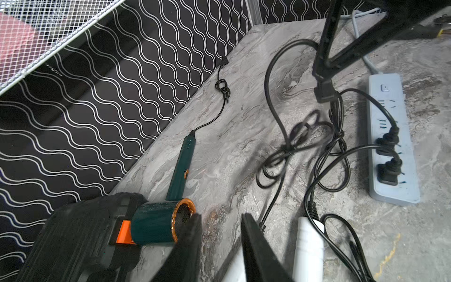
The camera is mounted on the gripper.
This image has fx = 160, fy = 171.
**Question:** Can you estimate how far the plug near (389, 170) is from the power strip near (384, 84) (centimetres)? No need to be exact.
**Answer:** Roughly 17 cm

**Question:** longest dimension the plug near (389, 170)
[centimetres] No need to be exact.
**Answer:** Roughly 3 cm

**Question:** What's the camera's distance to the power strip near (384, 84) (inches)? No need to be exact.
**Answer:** Roughly 12 in

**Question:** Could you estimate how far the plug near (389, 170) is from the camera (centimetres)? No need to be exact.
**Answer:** Roughly 21 cm

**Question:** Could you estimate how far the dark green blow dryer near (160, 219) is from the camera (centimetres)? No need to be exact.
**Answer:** Roughly 27 cm

